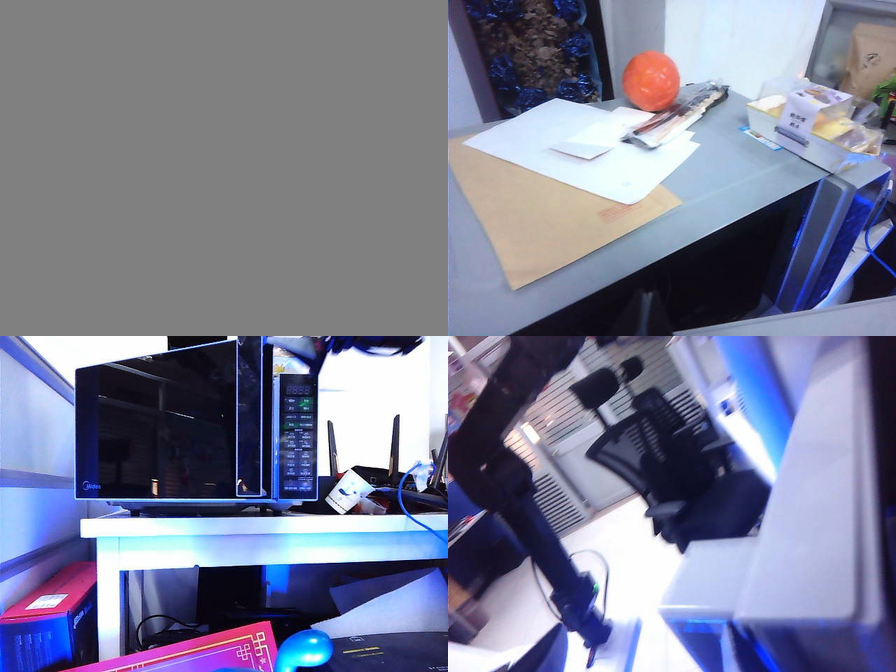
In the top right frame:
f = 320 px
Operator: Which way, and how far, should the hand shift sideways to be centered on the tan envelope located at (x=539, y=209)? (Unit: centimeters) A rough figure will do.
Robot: Just about 10 cm left.
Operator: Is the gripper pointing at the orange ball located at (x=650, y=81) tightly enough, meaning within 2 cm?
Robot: no
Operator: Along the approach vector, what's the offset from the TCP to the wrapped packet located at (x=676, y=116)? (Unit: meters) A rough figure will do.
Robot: About 0.31 m.
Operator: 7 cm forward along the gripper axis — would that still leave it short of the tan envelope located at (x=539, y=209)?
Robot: yes
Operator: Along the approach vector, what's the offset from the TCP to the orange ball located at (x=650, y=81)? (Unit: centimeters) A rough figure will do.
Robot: The orange ball located at (x=650, y=81): 32 cm.
